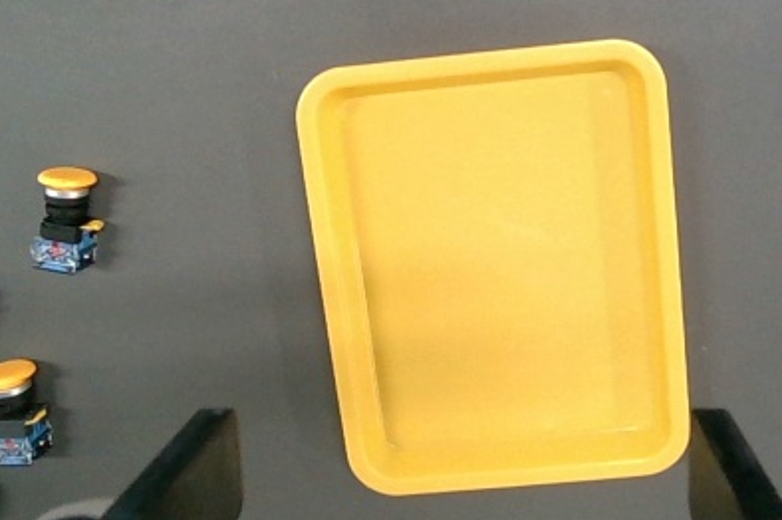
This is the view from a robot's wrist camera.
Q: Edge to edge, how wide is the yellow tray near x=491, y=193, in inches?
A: About 10.4 inches.
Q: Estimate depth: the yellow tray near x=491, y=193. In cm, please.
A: About 58.5 centimeters.
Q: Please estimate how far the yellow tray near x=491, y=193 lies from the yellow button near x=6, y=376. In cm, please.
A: About 41.2 centimeters.
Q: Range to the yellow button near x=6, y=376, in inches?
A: About 23.8 inches.
